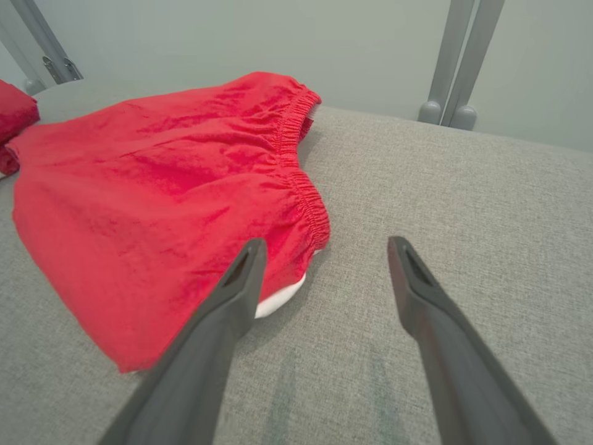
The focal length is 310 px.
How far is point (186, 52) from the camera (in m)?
0.690
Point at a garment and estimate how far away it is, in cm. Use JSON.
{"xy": [163, 178], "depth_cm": 22.6}
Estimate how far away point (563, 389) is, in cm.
16.4
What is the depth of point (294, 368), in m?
0.177
